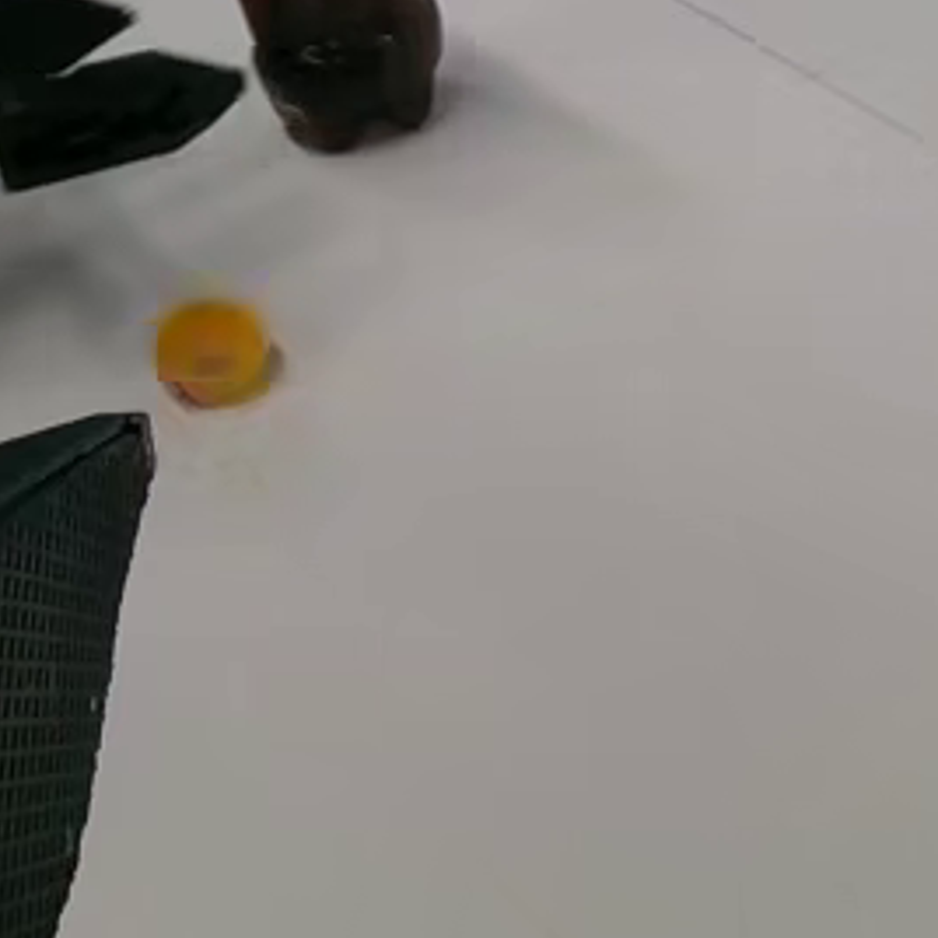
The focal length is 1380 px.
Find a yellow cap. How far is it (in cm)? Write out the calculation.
Position in the image: (218, 358)
Edge pixels: (155, 355), (274, 355)
Apparent size = 274 - 155 = 119 px
Real size ~ 3.0 cm
Depth = focal length * real size / apparent size = 1380 * 3.0 / 119 = 34.8 cm
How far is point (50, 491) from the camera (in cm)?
8.3
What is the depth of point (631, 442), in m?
0.320
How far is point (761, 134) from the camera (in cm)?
42.1
